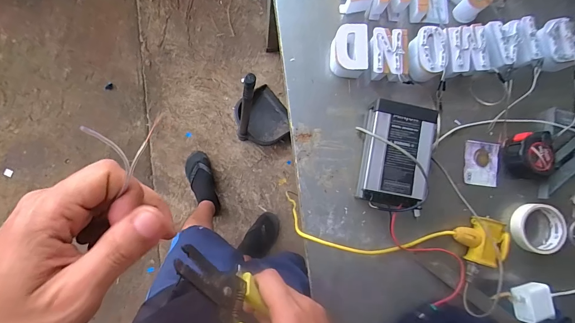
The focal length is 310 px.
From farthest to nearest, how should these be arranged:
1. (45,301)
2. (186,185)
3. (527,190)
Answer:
(186,185)
(527,190)
(45,301)

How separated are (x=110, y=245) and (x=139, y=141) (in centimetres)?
125.6

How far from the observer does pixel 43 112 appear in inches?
51.54

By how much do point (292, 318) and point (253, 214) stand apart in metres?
1.047

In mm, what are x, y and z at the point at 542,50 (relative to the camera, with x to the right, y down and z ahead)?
(492, -214, 598)

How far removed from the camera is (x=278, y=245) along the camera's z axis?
4.144 feet

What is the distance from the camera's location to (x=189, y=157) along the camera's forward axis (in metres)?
1.294

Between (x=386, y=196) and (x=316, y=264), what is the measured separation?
17.6 cm

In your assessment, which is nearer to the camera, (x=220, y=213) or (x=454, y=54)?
(x=454, y=54)

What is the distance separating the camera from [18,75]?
52.01 inches

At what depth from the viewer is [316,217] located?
0.559 meters

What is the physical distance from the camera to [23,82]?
4.318ft

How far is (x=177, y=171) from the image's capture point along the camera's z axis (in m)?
1.308

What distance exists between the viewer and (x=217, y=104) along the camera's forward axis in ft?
4.433

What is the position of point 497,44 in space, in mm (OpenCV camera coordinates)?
(394, -220, 582)

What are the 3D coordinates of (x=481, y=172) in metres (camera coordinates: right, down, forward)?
(0.381, 0.022, 0.609)

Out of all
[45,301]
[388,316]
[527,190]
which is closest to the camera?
[45,301]

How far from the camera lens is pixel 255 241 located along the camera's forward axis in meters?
1.255

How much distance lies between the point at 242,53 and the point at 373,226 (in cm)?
108.3

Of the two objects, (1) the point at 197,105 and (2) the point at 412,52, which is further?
(1) the point at 197,105

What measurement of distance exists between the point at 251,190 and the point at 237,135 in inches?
9.50

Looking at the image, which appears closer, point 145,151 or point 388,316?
point 388,316

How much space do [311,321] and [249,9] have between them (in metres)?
1.435
